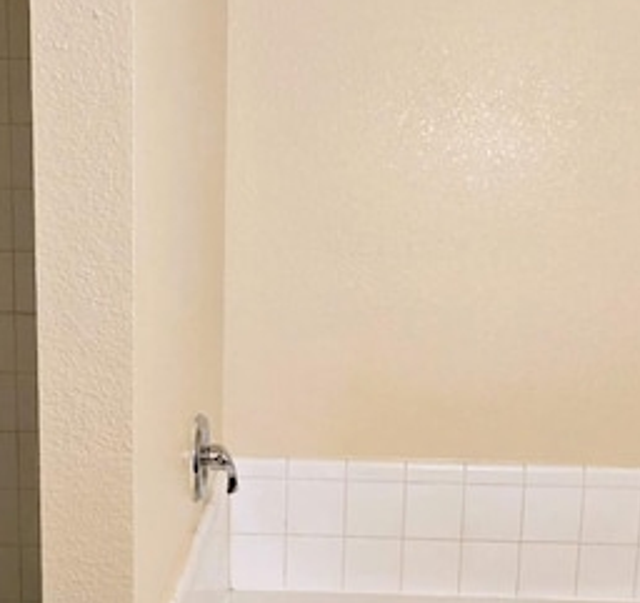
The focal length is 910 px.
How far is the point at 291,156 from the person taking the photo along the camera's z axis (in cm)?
195

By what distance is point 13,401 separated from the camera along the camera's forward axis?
2260 mm

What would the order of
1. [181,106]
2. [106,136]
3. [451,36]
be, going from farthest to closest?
[451,36] → [181,106] → [106,136]

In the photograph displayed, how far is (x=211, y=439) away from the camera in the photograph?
68.4 inches

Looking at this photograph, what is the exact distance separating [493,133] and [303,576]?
1.04m

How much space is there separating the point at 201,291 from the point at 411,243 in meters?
0.57

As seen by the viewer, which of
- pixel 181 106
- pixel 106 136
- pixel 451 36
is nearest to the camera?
pixel 106 136

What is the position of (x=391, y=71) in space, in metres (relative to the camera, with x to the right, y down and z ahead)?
(0.14, -0.46, 1.94)

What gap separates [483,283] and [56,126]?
3.85 ft

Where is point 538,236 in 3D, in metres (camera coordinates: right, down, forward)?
(0.46, -0.13, 1.96)

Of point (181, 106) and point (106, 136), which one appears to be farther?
point (181, 106)

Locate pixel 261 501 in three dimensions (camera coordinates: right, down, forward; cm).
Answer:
(-13, 45, 198)

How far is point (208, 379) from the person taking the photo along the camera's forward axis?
67.3 inches

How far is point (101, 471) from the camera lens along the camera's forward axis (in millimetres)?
991

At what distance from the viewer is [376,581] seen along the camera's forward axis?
1983 millimetres

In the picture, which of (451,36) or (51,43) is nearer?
(51,43)

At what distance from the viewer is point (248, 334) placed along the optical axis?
198 cm

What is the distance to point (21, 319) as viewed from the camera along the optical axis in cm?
227

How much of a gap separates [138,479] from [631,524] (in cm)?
135

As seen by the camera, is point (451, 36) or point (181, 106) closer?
point (181, 106)

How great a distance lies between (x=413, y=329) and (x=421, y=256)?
0.15 m

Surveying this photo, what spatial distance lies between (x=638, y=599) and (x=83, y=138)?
162cm

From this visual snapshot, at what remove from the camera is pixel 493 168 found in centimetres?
195
